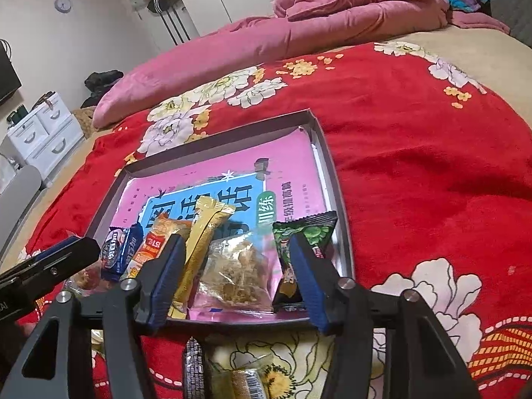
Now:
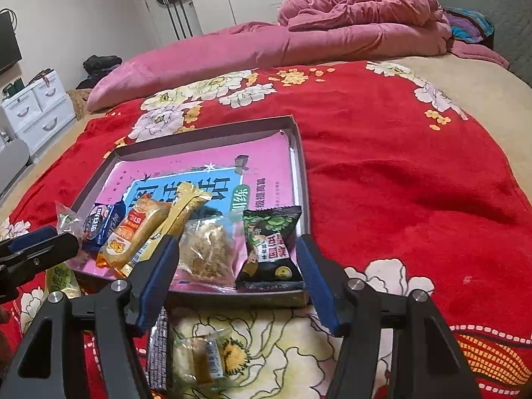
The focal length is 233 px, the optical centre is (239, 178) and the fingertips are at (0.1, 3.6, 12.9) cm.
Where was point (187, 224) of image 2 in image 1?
[211, 245]
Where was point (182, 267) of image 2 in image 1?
[212, 294]
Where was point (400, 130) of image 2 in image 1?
[422, 112]
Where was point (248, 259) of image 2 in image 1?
[285, 278]
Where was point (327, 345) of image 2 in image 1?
[377, 362]
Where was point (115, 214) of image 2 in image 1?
[132, 238]
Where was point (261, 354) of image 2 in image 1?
[307, 379]
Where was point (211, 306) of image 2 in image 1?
[248, 332]
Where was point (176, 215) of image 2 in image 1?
[199, 236]
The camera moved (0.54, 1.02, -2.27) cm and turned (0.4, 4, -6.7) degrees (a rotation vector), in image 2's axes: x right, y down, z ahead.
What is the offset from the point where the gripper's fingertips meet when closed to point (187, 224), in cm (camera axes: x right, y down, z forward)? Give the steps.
In image 1: (211, 245)
Lens distortion: small
Corrected for the turn = (211, 245) rotated by (-0.4, -4, 6.7) degrees = (186, 243)
Shift in y = 243 - 224 = 19 px
Pixels from centre = 243 - 178 = 65 px
Depth = (focal length * move down - pixels from centre * move ahead) / shift = (233 * 1.02 - 65 * (-2.27)) / 19 = (237.66 - (-147.55)) / 19 = 385.21 / 19 = 20.3 cm
Right of the camera: about -4.7 cm
Down from the camera: about 4.1 cm
From the fingertips = (right, down, depth) - fingertips = (-4.7, 4.1, 20.3) - (0.1, 3.6, 12.9) = (-4.8, 0.5, 7.4) cm
Would closing now pinch that exact spot? no
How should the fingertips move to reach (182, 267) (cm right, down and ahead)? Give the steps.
In image 1: (212, 294)
Lens distortion: too large to triangulate
Depth: about 17.3 cm
Right of the camera: about -4.5 cm
Down from the camera: about 7.1 cm
From the fingertips = (right, down, depth) - fingertips = (-4.5, 7.1, 17.3) - (0.1, 3.6, 12.9) = (-4.6, 3.5, 4.4) cm
Would closing now pinch that exact spot? no
